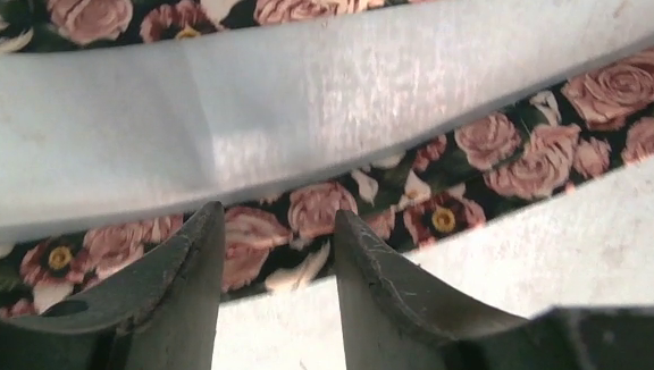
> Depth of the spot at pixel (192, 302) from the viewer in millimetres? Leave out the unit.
93
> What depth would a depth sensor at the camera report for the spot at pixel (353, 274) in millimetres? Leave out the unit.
102
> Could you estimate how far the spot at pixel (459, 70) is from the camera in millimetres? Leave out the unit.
155
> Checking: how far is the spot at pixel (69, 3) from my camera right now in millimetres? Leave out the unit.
112
